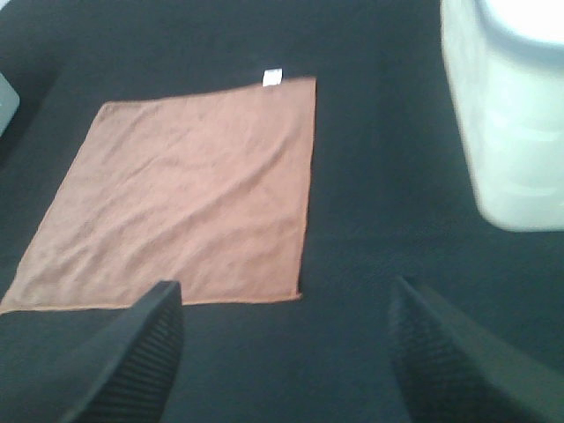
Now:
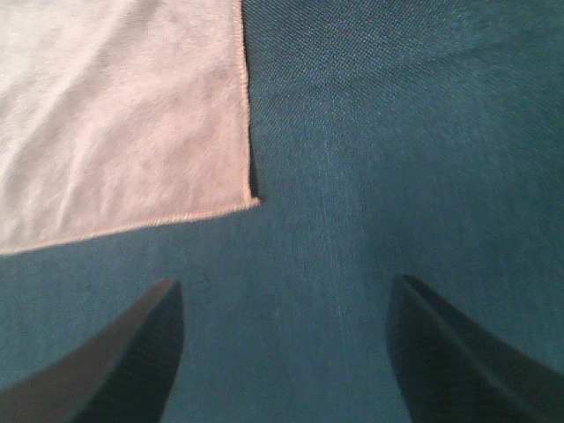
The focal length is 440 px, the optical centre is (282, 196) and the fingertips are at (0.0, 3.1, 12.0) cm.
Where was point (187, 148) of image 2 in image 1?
[259, 259]
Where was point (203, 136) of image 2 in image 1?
[271, 254]
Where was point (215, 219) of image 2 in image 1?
[269, 304]
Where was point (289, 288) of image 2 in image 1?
[312, 354]
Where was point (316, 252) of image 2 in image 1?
[335, 333]
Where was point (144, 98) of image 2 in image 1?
[239, 227]
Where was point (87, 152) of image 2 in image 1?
[192, 252]
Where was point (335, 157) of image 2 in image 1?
[354, 279]
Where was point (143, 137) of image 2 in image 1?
[232, 249]
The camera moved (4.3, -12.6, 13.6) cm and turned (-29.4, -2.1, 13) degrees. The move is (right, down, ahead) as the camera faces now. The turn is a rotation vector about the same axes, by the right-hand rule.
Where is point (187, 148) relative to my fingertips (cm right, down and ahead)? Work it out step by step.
Match in image 1: (259, 259)
Lens distortion: small
With the camera's turn undone = (259, 259) rotated by (29.4, 2.1, -13) degrees = (263, 29)
Parallax in y = 29 - 148 = -119 px
Pixels from centre = 29 - 196 = -167 px
Depth = (focal length * move down - pixels from centre * move ahead) / parallax = (440 * (-12.6) - (-167) * 13.6) / (-119) = (-5544 - (-2271.2)) / (-119) = -3272.8 / (-119) = 27.5 cm
Right of the camera = (x - centre x) * depth / focal length = (187 - 282) * 27.5 / 440 = -5.9 cm
Down from the camera = (y - centre y) * depth / focal length = (148 - 196) * 27.5 / 440 = -3.0 cm
From the fingertips = (right, down, depth) - fingertips = (-5.9, -3.0, 27.5) - (0.0, 3.1, 12.0) = (-5.9, -6.1, 15.5) cm
Would the fingertips close on that exact spot? no
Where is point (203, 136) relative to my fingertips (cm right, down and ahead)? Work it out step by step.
Match in image 1: (271, 254)
Lens distortion: small
With the camera's turn undone = (271, 254) rotated by (29.4, 2.1, -13) degrees = (274, 20)
Parallax in y = 20 - 136 = -116 px
Pixels from centre = 20 - 196 = -176 px
Depth = (focal length * move down - pixels from centre * move ahead) / parallax = (440 * (-12.6) - (-176) * 13.6) / (-116) = (-5544 - (-2393.6)) / (-116) = -3150.4 / (-116) = 27.2 cm
Right of the camera = (x - centre x) * depth / focal length = (203 - 282) * 27.2 / 440 = -4.9 cm
Down from the camera = (y - centre y) * depth / focal length = (136 - 196) * 27.2 / 440 = -3.7 cm
From the fingertips = (right, down, depth) - fingertips = (-4.9, -3.7, 27.2) - (0.0, 3.1, 12.0) = (-4.9, -6.8, 15.2) cm
Would the fingertips close on that exact spot? no
